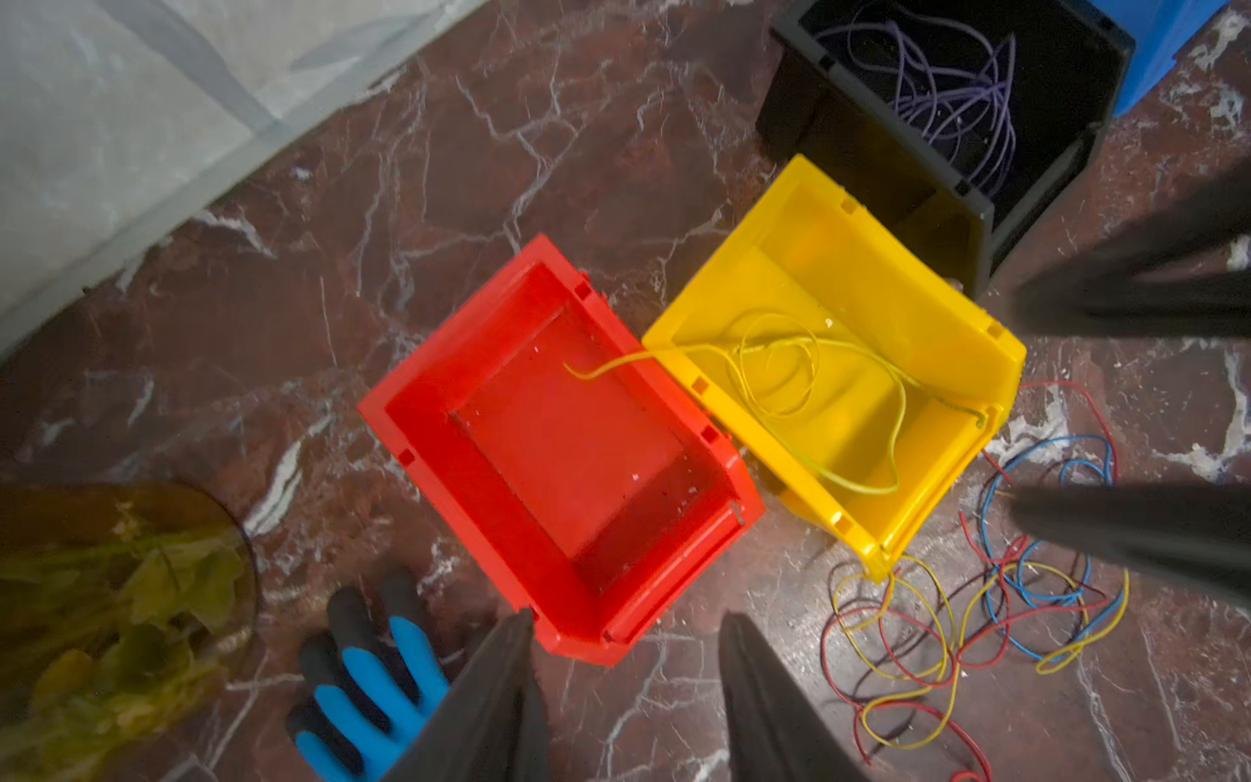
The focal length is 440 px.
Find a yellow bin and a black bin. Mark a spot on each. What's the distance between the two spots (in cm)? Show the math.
Yellow bin: at (810, 270), depth: about 27.1 cm
Black bin: at (827, 118), depth: about 24.4 cm
Difference in the image plane: about 7.3 cm
Depth difference = 27.1 - 24.4 = 2.7 cm
Distance = sqrt(difference in the image plane^2 + depth difference^2) = sqrt(7.3^2 + 2.7^2) = 7.8 cm
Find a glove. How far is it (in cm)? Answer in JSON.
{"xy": [380, 688], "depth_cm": 24.3}
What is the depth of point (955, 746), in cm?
26.4
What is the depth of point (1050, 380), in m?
0.284
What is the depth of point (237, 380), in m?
0.289
